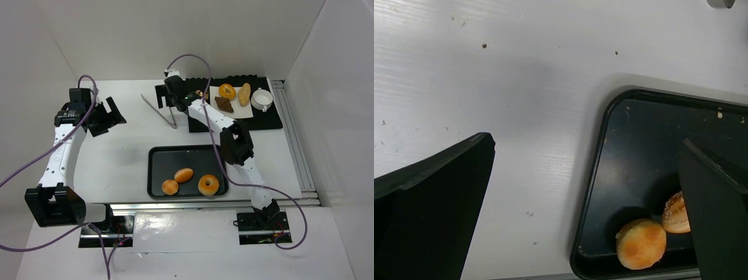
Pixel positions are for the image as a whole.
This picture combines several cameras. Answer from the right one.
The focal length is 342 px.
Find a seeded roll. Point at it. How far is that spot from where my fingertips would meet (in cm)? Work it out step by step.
Where the fingertips would meet: pixel (583, 142), depth ~ 14.9 cm
Seeded roll: pixel (675, 213), depth ~ 41.8 cm
Forward = object depth - fingertip depth = 41.8 - 14.9 = 26.9 cm
Right of the fingertips ~ 10.2 cm
Down from the fingertips ~ 11.7 cm
Distance = sqrt(forward**2 + right**2 + down**2) = sqrt(26.9**2 + 10.2**2 + 11.7**2) = 31.1 cm
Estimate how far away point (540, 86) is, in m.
0.34
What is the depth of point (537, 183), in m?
0.37
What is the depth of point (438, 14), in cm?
28.7
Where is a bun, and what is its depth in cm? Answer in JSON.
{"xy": [640, 243], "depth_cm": 40.8}
